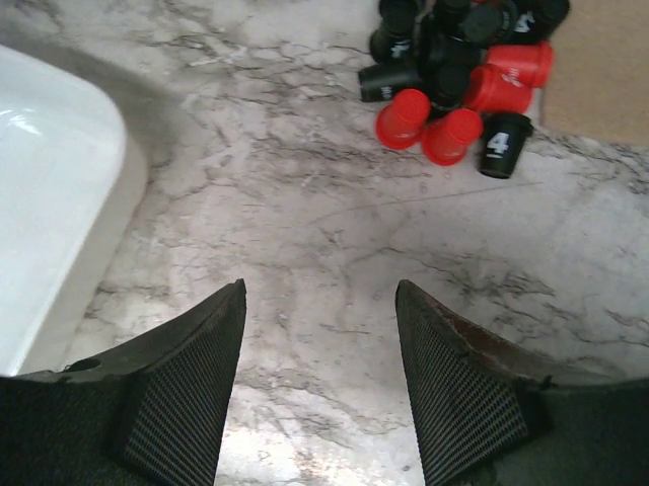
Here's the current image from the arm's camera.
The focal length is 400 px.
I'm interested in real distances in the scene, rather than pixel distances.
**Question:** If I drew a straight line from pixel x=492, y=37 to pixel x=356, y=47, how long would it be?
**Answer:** Approximately 10.5 centimetres.

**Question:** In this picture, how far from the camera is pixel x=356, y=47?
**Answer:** That's 32.7 centimetres.

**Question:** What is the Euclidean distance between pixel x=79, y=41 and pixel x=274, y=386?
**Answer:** 32.1 centimetres or so.

